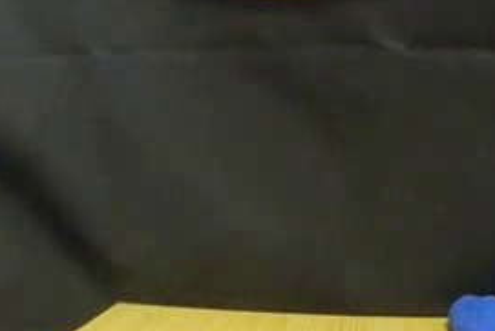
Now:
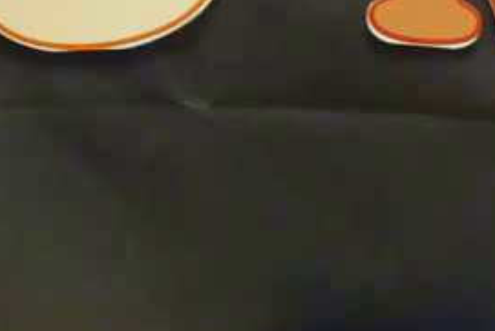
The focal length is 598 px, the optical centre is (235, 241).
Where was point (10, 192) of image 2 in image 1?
[215, 130]
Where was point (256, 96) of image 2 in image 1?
[452, 39]
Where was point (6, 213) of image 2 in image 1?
[211, 150]
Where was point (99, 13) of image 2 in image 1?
out of view
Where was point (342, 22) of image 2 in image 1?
out of view
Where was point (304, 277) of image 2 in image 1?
out of view
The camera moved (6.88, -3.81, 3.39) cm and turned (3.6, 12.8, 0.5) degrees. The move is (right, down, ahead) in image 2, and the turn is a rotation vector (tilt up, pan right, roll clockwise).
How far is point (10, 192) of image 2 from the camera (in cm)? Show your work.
Same point in image 1: (215, 130)
Lens distortion: too large to triangulate
Depth by eye: about 58.4 cm
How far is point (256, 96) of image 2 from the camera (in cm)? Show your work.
Same point in image 1: (452, 39)
Lens distortion: too large to triangulate
Depth by eye: about 56.1 cm
